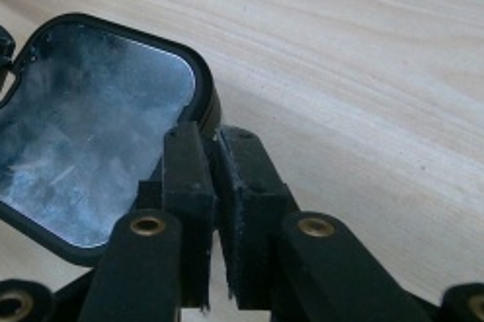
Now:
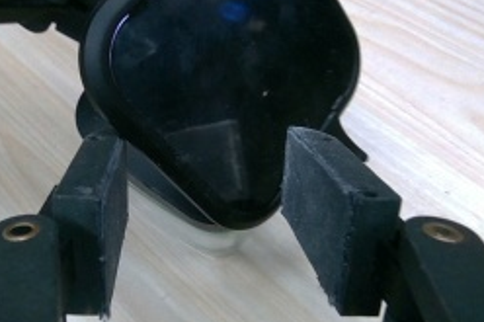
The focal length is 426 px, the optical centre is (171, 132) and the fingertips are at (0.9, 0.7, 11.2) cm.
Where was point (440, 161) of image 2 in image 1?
[411, 133]
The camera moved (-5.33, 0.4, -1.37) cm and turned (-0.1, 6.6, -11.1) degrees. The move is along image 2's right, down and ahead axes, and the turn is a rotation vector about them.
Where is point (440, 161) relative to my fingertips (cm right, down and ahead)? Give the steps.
In image 1: (411, 133)
Lens distortion: small
With the camera's turn undone = (411, 133) rotated by (0.1, -6.6, 11.1) degrees = (346, 171)
Shift in x = 346 − 440 = -94 px
Pixels from centre = 346 − 171 = 175 px
Depth = (focal length × move right − pixels from centre × move ahead) / shift = (426 × (-5.33) − 175 × (-1.37)) / (-94) = (-2270.58 − (-239.75)) / (-94) = -2030.83 / (-94) = 21.6 cm
Right of the camera ≈ 13.8 cm
Down from the camera ≈ 1.5 cm
Offset = (right, down, depth) − fingertips = (13.8, 1.5, 21.6) − (0.9, 0.7, 11.2) = (12.9, 0.8, 10.4) cm
Between the fingers? no
